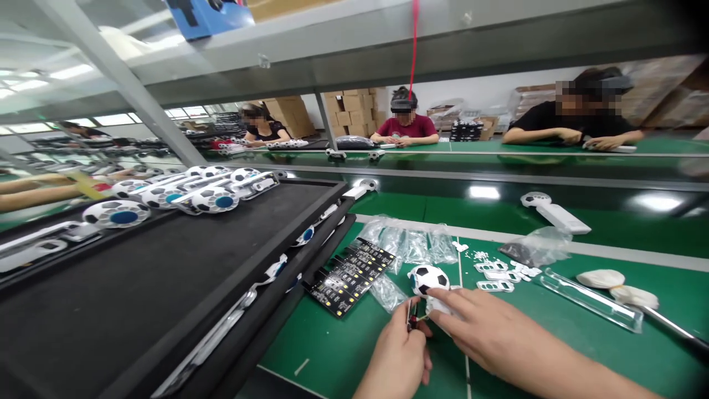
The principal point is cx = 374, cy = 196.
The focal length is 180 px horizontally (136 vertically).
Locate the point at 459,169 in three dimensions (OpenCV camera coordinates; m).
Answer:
(0.799, -0.338, 1.655)

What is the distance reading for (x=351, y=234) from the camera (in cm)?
46.1

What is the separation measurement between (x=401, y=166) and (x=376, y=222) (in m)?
1.31

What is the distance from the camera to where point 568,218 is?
1.366 feet

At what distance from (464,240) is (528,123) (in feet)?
4.44

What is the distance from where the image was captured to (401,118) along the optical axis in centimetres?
127.8

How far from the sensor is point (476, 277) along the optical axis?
32.7 cm

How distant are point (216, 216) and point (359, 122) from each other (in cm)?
483.4

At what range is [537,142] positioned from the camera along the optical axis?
3.679 ft

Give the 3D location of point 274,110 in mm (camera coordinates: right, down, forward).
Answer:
(-2873, -3271, 4990)

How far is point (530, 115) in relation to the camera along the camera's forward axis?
1.14 m

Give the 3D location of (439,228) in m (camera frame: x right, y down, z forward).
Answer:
(0.162, 0.106, 0.436)

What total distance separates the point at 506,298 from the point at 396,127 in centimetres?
152.6

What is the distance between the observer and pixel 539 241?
355 mm

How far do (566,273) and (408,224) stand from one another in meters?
0.33

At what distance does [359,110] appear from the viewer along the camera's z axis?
4.39 metres

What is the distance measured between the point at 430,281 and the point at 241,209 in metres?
0.38

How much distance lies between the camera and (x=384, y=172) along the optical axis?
1467mm
